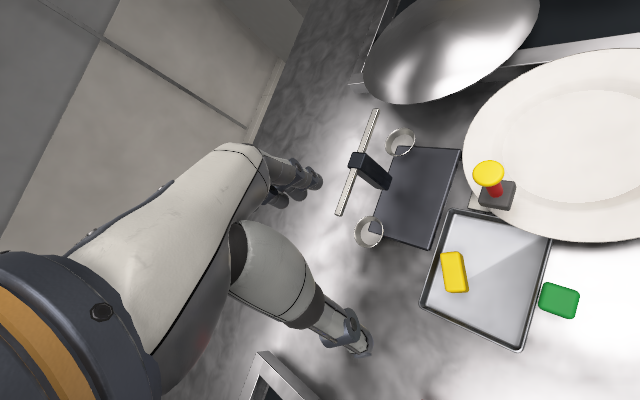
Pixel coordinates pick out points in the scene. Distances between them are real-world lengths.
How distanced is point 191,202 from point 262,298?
4.2cm

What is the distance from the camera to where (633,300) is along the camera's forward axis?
305 millimetres

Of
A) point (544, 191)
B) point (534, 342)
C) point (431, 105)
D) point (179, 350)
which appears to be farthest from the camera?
point (431, 105)

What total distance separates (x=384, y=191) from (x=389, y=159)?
7.3cm

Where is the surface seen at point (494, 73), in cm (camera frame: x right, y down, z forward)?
(28.6, -20.7, 45.7)

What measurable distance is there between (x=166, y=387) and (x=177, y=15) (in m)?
2.802

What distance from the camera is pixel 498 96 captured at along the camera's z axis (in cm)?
42.8

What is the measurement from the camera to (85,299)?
56 millimetres

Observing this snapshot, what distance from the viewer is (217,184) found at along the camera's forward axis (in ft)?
0.333

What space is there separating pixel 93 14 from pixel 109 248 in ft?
8.693

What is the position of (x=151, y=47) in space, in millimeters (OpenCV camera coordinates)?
(-1269, -1149, 2102)

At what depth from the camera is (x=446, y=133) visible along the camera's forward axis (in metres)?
0.499

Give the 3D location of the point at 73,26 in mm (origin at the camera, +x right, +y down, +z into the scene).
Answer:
(-1608, -1132, 1820)

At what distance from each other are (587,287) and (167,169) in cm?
259.2

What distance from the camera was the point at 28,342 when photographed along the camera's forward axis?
47 millimetres

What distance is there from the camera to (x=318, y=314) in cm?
12.1

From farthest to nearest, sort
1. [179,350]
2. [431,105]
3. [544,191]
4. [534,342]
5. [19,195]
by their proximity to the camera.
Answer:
[19,195] > [431,105] > [544,191] > [534,342] > [179,350]

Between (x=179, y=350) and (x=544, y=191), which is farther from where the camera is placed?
(x=544, y=191)

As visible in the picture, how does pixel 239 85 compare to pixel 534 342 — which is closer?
pixel 534 342

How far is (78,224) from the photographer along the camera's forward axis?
78.34 inches

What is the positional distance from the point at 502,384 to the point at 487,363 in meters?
0.025

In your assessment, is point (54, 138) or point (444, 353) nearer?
point (444, 353)

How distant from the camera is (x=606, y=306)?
1.035 feet
